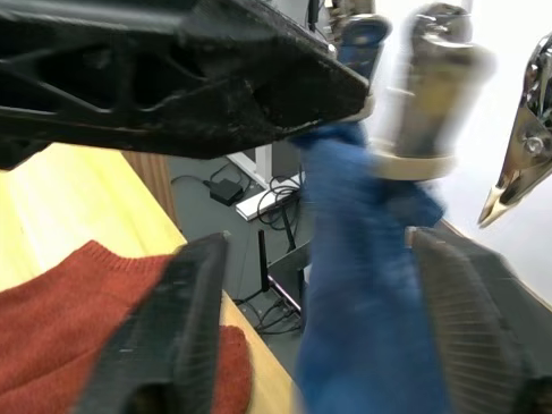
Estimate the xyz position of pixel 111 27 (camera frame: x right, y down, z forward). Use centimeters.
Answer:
(-2.6, -2.8, 6.8)

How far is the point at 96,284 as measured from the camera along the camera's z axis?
0.308 meters

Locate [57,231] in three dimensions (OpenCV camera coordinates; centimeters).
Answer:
(-17.4, 2.0, 35.3)

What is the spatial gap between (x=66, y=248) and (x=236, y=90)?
309 millimetres

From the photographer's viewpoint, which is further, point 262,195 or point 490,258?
point 262,195

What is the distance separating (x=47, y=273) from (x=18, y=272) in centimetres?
2.8

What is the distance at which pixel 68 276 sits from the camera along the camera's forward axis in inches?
12.27

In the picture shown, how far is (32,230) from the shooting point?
35.4 centimetres

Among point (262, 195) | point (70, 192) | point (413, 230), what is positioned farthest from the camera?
point (262, 195)

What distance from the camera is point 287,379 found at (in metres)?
0.266

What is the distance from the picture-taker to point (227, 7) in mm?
72

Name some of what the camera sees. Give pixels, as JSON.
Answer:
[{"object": "blue sock", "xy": [366, 301]}]

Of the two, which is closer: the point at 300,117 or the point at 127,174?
the point at 300,117

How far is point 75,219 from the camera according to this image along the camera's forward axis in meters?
0.364

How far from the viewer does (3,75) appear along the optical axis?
70 millimetres

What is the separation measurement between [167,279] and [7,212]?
35.6cm

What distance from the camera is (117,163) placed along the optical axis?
0.417 metres

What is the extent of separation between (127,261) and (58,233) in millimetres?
74
